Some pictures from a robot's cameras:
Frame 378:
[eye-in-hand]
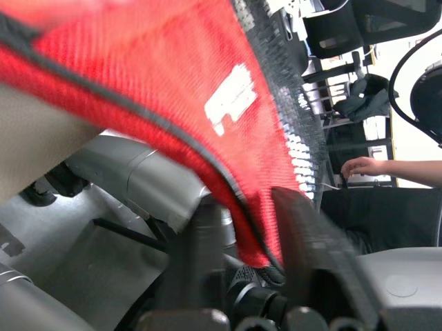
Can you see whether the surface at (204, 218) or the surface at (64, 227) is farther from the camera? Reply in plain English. The surface at (64, 227) is the farther one.
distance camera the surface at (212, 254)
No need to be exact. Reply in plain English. Somewhere near 7 cm.
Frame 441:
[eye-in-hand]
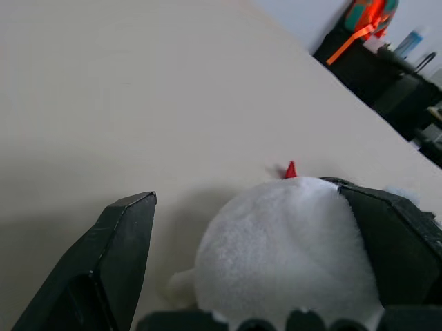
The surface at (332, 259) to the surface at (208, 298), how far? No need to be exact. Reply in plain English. Approximately 4 cm.
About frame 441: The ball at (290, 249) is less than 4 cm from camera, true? no
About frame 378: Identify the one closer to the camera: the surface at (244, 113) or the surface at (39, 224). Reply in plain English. Looks like the surface at (244, 113).
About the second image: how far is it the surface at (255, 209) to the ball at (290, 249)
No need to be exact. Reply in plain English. Best guess: 2 cm.
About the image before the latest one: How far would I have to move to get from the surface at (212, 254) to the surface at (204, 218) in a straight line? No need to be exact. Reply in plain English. About 1 cm, straight-line.
